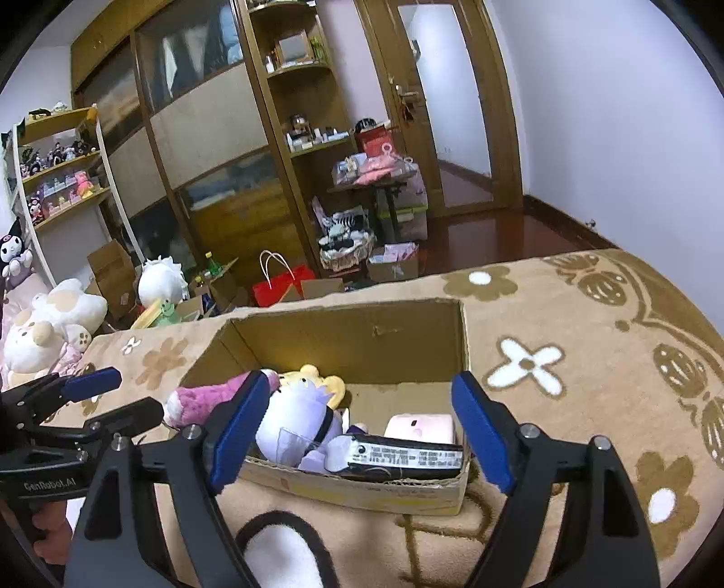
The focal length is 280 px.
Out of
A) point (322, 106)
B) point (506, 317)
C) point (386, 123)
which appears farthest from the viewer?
point (386, 123)

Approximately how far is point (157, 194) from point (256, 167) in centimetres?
64.9

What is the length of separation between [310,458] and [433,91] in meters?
2.053

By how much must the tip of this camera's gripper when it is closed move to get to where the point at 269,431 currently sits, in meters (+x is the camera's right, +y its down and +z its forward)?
(-0.067, 0.057, 0.047)

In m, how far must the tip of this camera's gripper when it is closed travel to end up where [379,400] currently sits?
0.166

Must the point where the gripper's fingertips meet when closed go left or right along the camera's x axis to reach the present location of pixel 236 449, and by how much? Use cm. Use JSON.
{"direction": "left", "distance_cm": 4.1}

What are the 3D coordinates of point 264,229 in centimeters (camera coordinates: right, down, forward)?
(-53.4, -39.0, 143.2)

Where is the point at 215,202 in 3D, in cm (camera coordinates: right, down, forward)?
(-82.4, -55.3, 134.9)

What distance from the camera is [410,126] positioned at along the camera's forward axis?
1.553 meters

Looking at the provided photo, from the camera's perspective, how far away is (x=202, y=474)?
2.19 inches

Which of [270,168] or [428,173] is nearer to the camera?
[270,168]

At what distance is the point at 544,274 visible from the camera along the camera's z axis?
1.228ft

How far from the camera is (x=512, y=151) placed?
62.71 inches

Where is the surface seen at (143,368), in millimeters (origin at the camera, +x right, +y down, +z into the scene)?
(-464, 145, 447)

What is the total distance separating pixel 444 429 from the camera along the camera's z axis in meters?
0.175

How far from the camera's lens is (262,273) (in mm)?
1552

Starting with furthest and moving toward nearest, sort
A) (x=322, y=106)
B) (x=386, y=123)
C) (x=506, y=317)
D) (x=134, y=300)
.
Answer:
(x=386, y=123)
(x=322, y=106)
(x=134, y=300)
(x=506, y=317)

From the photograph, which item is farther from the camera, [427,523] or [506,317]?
[506,317]

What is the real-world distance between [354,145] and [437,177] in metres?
0.690

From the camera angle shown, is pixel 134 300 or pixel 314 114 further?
pixel 314 114

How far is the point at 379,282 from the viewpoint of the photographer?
1312 millimetres

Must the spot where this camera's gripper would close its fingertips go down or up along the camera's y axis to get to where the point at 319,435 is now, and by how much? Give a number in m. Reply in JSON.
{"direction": "down", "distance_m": 0.061}

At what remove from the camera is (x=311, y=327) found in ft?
0.869

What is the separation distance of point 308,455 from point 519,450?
140 mm

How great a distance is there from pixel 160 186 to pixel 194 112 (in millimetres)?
474

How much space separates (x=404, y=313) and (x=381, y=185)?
1.143m

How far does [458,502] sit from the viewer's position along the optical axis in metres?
0.131
